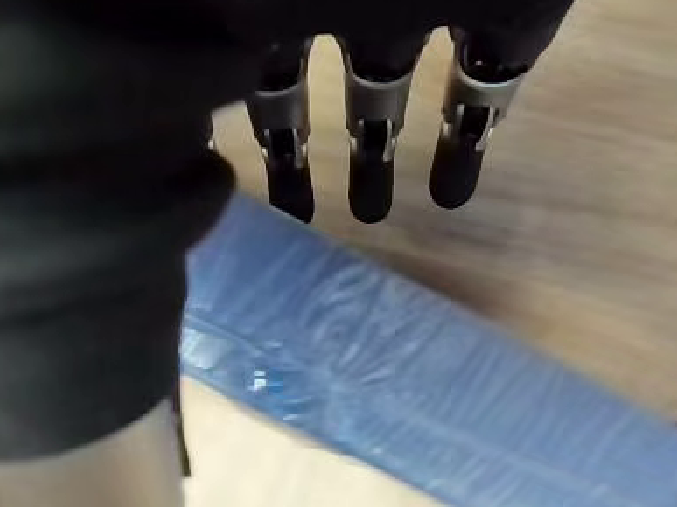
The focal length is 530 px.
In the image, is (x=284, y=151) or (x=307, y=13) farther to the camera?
(x=284, y=151)

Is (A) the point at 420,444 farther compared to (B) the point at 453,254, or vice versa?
(B) the point at 453,254

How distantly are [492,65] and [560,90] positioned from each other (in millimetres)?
68

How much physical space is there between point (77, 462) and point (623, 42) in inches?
7.53

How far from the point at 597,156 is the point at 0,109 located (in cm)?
18.2

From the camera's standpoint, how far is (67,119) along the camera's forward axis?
4.7 cm

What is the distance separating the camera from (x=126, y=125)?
0.05 metres

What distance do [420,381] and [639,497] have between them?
0.08 meters

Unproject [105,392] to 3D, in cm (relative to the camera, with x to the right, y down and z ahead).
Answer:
(-2.6, 1.6, 5.8)

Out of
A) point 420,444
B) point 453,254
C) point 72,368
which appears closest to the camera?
point 72,368

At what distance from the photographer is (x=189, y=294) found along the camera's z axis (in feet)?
0.51

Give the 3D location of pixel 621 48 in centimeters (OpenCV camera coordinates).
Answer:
(8.8, -6.3, 17.9)

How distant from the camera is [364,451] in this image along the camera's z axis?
14.8 cm

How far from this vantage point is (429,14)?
0.238ft

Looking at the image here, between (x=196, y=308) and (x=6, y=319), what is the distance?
4.12 inches

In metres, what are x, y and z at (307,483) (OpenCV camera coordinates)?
(-0.020, 0.141, 0.310)

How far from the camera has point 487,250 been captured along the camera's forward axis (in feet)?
0.74

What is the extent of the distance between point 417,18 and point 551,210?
0.15 metres

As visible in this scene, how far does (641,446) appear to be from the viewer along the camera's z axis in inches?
6.53

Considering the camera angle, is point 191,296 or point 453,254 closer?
point 191,296

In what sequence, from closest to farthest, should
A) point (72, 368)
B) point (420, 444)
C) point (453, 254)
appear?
point (72, 368) < point (420, 444) < point (453, 254)

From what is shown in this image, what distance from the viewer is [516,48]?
0.12 m

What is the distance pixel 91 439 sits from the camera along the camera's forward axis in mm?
58
